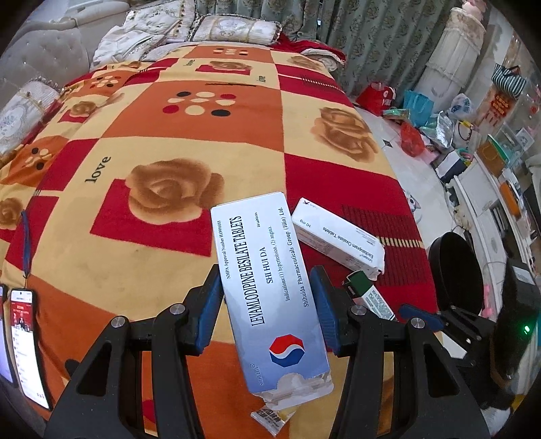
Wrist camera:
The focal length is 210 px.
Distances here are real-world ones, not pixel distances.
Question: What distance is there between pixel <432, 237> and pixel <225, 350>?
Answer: 133 cm

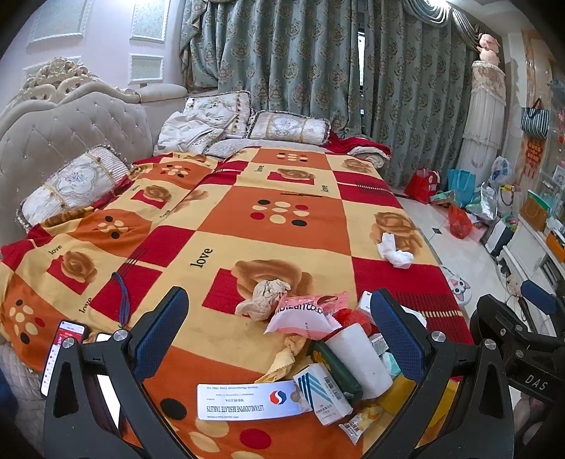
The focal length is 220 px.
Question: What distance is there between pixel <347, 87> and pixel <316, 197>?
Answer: 159 cm

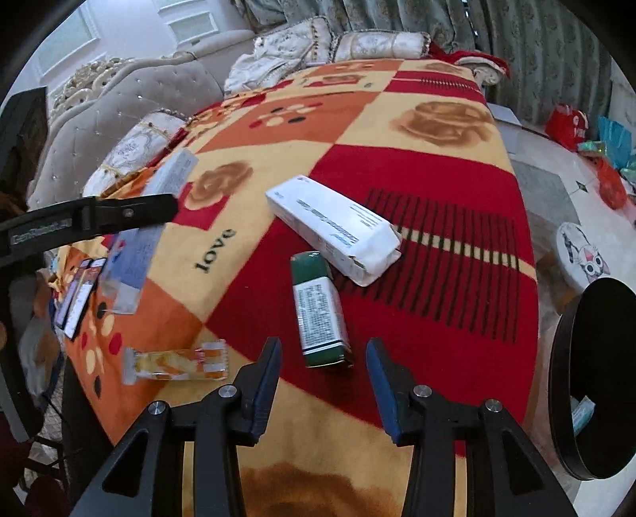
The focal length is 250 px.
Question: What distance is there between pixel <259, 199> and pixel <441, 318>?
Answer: 21 cm

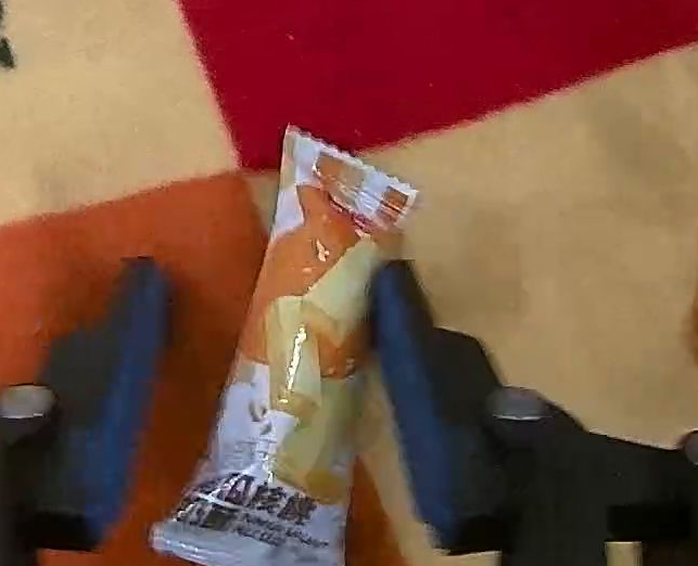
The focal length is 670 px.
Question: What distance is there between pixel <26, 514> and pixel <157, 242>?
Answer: 7 cm

